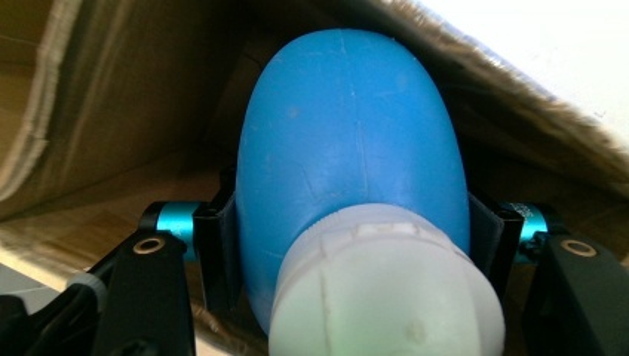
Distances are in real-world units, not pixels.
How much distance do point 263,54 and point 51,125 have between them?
0.517 ft

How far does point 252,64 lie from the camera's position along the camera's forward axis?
0.718 feet

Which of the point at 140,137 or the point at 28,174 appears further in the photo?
the point at 140,137

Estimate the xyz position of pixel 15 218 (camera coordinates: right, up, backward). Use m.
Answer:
(-0.080, -0.011, -0.086)

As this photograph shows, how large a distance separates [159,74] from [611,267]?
0.143 m

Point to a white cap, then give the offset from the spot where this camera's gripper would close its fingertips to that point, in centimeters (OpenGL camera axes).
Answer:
(386, 289), offset (0.2, -1.1, 6.1)

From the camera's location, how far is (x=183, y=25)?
0.121 metres

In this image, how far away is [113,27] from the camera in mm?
85

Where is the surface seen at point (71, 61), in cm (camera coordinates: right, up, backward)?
(-5.8, 2.8, -7.6)

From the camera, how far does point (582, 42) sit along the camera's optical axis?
21.5 centimetres

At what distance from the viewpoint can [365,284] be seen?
0.176 ft

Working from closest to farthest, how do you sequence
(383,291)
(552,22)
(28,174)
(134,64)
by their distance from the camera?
(383,291)
(28,174)
(134,64)
(552,22)

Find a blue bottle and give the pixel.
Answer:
(349, 141)

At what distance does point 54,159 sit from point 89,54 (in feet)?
0.100

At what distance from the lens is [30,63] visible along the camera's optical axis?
182mm

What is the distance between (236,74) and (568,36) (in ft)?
0.740

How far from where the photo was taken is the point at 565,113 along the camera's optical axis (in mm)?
73

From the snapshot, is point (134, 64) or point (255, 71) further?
point (255, 71)

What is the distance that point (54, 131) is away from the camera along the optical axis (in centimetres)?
8.2
